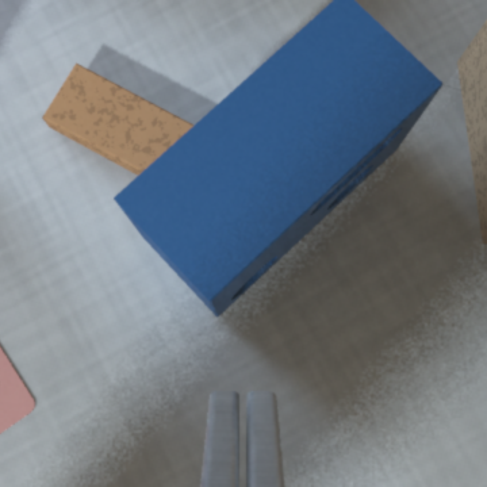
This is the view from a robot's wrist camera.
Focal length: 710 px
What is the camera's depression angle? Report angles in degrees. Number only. 80
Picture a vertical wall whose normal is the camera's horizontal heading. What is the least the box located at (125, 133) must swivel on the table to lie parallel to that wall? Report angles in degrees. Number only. 29
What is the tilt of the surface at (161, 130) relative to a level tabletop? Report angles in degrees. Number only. 0
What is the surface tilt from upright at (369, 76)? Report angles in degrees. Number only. 90
